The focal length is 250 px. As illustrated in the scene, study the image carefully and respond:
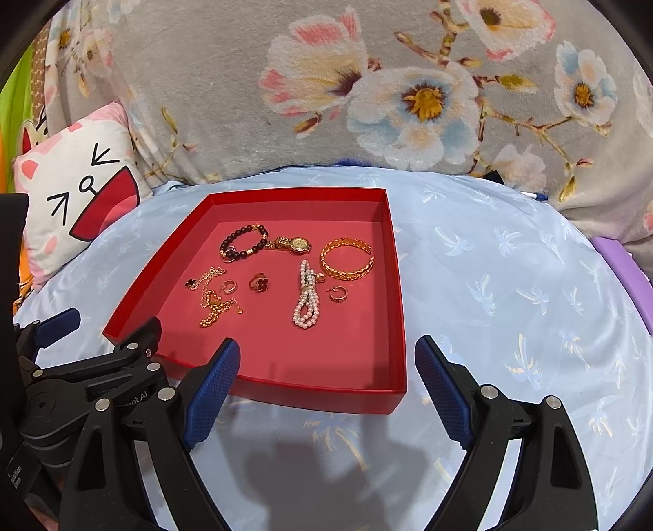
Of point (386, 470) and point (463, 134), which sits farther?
point (463, 134)

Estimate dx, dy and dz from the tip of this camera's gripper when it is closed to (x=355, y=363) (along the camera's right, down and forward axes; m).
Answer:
(0.020, 0.032, 0.057)

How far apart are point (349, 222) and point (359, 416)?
236mm

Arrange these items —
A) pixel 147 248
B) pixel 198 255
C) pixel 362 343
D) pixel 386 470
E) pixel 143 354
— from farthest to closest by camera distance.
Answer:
pixel 147 248 → pixel 198 255 → pixel 362 343 → pixel 386 470 → pixel 143 354

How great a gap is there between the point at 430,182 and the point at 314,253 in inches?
8.93

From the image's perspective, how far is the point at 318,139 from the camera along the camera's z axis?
398 mm

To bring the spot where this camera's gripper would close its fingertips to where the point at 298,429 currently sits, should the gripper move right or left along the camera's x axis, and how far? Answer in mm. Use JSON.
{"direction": "left", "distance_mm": 22}

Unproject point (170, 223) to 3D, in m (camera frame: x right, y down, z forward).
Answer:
(-0.265, -0.087, 0.360)

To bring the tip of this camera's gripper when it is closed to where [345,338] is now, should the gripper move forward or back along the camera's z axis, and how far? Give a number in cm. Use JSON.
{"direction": "forward", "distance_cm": 7.3}

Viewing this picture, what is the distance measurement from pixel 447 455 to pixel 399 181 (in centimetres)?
35.7

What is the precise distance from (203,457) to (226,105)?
1.623 ft

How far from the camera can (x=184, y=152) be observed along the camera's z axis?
43.2 centimetres

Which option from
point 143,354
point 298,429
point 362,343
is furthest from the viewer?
point 362,343

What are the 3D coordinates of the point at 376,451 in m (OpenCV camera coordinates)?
(0.032, 0.116, 0.134)

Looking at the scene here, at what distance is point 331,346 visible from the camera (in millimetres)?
198

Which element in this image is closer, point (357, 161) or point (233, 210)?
point (233, 210)

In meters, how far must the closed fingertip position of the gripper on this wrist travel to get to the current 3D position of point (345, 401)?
0.039

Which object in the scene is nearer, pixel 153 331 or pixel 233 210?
pixel 153 331

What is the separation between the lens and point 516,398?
14.3 cm

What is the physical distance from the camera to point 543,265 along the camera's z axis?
24.6 cm

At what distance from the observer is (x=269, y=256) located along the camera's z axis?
0.284 metres

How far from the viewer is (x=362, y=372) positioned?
180 millimetres

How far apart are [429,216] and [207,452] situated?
34.4cm

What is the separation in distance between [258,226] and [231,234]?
0.123ft

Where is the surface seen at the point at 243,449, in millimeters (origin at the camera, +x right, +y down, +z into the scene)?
(-58, 120, 136)

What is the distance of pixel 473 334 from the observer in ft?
0.633

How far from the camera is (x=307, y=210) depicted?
0.320m
